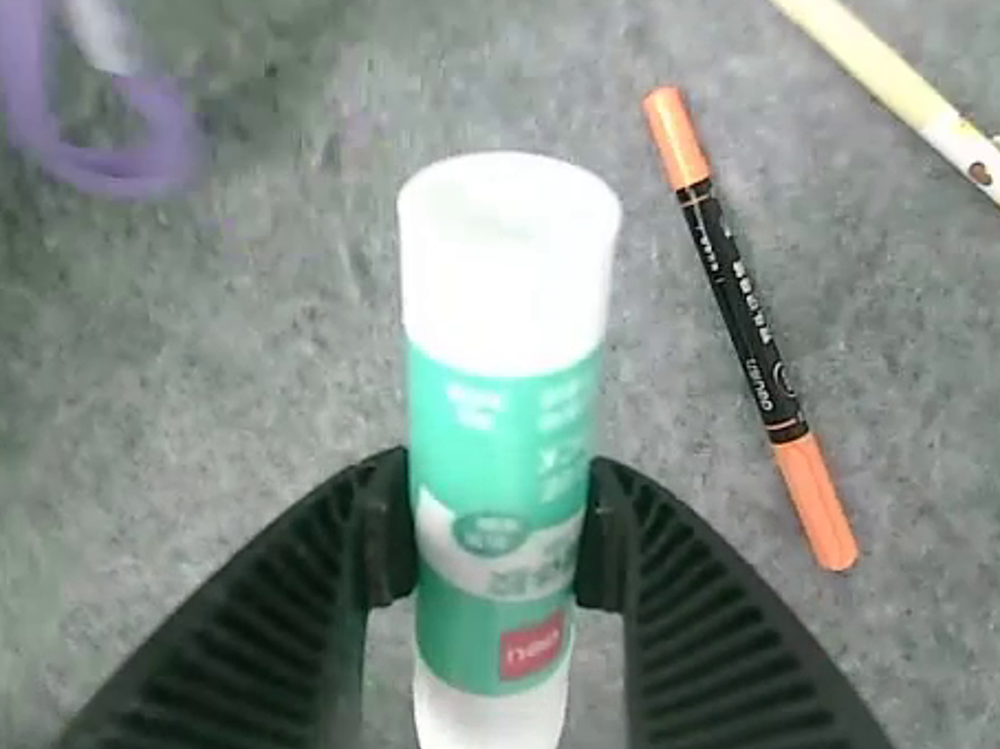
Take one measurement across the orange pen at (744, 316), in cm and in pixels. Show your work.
Real size ≈ 13.9 cm
Edges: (655, 89), (843, 569)
Size in the image = √((843 − 655)² + (569 − 89)²) = 516 px
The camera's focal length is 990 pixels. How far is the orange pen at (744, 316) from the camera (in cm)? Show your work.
Depth = focal length × real size ÷ size in the image = 990 × 13.9 ÷ 516 = 26.7 cm
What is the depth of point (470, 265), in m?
0.092
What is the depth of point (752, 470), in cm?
27.8
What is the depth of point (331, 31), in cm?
25.2
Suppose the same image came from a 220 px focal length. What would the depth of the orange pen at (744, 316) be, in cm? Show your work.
Depth = focal length × real size ÷ size in the image = 220 × 13.9 ÷ 516 = 5.9 cm
